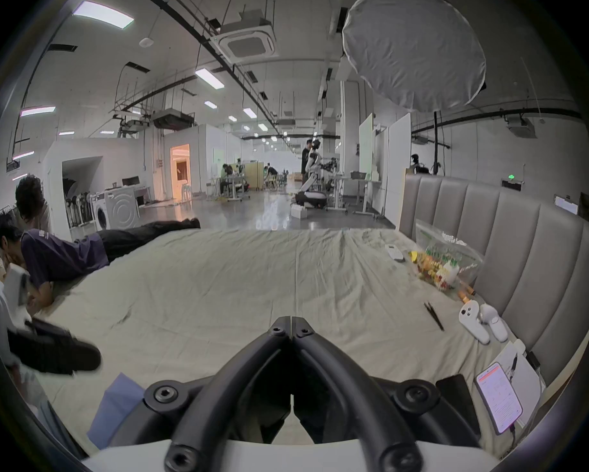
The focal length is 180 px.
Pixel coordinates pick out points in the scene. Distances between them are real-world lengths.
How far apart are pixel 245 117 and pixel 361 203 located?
592.1cm

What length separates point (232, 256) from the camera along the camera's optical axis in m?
0.699

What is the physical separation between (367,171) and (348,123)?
8.338 ft

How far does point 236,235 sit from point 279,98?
769.4 centimetres

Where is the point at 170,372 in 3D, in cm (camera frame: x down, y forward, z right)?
(25.1, 22.2, -23.0)

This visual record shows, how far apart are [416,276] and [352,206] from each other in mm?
4199

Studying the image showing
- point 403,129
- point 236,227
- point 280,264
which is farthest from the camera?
point 236,227

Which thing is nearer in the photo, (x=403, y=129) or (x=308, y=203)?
(x=403, y=129)

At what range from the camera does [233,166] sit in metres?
6.241

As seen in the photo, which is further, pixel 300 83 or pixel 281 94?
pixel 281 94

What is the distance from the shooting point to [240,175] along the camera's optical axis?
6.160 meters

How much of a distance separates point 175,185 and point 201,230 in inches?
278.62

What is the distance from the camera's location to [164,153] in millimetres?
5853

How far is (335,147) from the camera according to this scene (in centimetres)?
646.8

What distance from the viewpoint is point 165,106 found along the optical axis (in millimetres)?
4623

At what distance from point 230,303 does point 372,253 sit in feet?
1.902

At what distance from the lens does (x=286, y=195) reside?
573.7 centimetres

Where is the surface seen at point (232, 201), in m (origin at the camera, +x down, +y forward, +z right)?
(-1.033, 5.213, -1.861)

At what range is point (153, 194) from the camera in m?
5.774

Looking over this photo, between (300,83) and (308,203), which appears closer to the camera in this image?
(308,203)

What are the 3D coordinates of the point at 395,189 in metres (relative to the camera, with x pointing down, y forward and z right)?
(-0.781, 2.709, 1.688)

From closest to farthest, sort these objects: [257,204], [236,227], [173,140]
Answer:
[236,227] < [257,204] < [173,140]

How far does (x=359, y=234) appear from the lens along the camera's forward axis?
3.078 ft
